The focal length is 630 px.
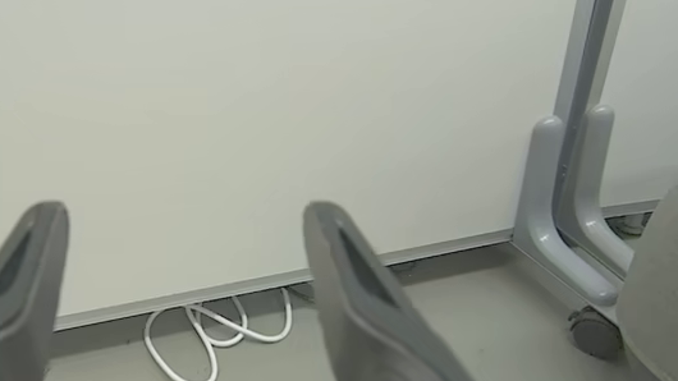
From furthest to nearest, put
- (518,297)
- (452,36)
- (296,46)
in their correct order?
(518,297) → (452,36) → (296,46)

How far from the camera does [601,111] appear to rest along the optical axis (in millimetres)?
881

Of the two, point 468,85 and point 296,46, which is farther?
point 468,85

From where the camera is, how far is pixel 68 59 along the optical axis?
0.573 meters

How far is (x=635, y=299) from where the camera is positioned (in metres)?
0.671

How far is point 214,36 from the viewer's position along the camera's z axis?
0.623 m

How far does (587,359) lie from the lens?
0.829 meters

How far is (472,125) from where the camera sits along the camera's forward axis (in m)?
0.809

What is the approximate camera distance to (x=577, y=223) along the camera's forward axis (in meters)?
0.944

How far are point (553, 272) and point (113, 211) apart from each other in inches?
22.15

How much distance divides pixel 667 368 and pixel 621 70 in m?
0.393

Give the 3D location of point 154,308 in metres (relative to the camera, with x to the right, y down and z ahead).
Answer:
(-0.227, 0.147, 0.755)

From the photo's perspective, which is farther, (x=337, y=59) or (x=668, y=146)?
(x=668, y=146)

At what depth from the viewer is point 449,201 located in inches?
33.71

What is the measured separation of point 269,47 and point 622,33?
0.452 metres

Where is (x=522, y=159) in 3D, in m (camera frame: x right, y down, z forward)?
(0.228, -0.041, 0.869)

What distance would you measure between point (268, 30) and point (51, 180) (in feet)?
0.912

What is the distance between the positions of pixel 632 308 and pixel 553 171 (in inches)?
10.02

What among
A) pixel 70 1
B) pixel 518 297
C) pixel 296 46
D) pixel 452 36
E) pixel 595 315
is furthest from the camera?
pixel 518 297

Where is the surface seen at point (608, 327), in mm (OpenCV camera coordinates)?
(310, 161, 819)

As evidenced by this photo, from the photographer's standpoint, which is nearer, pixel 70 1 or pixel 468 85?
pixel 70 1

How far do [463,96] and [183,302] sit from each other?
16.47 inches

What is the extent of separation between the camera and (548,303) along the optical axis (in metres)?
0.918
